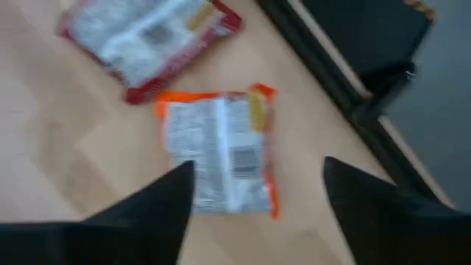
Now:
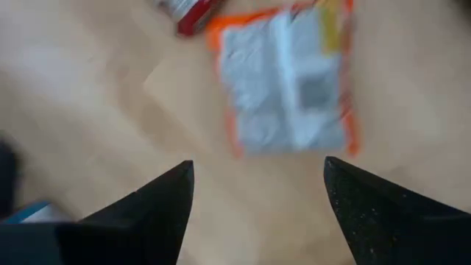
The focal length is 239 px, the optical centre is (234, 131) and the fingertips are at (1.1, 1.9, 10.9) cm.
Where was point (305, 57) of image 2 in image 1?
[239, 132]
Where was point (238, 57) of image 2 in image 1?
[182, 127]
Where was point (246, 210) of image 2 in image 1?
out of view
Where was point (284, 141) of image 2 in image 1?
[218, 203]
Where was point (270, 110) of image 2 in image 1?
[207, 174]
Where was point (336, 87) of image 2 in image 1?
[262, 159]
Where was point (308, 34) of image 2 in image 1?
[242, 115]
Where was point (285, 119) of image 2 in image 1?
[221, 183]
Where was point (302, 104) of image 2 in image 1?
[235, 171]
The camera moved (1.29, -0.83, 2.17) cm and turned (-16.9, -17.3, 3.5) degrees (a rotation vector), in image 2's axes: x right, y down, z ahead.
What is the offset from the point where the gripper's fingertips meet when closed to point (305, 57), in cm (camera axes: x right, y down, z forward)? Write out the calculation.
In image 1: (239, 132)
Lens distortion: small
With the camera's turn undone = (239, 132) rotated by (16.9, 17.3, -3.5) degrees = (314, 54)
Shift in x = 314 − 305 = 9 px, too small to triangulate
Depth ≈ 16.6 cm
Right of the camera = (x − centre x) × depth / focal length = (305 − 234) × 16.6 / 239 = 4.9 cm
Down from the camera = (y − centre y) × depth / focal length = (57 − 131) × 16.6 / 239 = -5.1 cm
From the fingertips = (right, down, depth) − fingertips = (4.9, -5.1, 16.6) − (1.1, 1.9, 10.9) = (3.8, -7.0, 5.7) cm
Between the fingers? no
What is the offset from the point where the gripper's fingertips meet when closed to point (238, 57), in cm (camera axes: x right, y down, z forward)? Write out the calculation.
In image 1: (182, 127)
Lens distortion: small
With the camera's turn undone = (182, 127) rotated by (16.9, 17.3, -3.5) degrees = (252, 55)
Shift in x = 252 − 238 = 14 px
Pixels from centre = 252 − 234 = 18 px
Depth = (focal length × move right − pixels from centre × move ahead) / shift = (239 × 1.29 − 18 × 2.17) / 14 = (308.31 − 39.06) / 14 = 269.25 / 14 = 19.2 cm
Right of the camera = (x − centre x) × depth / focal length = (238 − 234) × 19.2 / 239 = 0.3 cm
Down from the camera = (y − centre y) × depth / focal length = (57 − 131) × 19.2 / 239 = -5.9 cm
From the fingertips = (right, down, depth) − fingertips = (0.3, -5.9, 19.2) − (1.1, 1.9, 10.9) = (-0.8, -7.8, 8.3) cm
Between the fingers? no
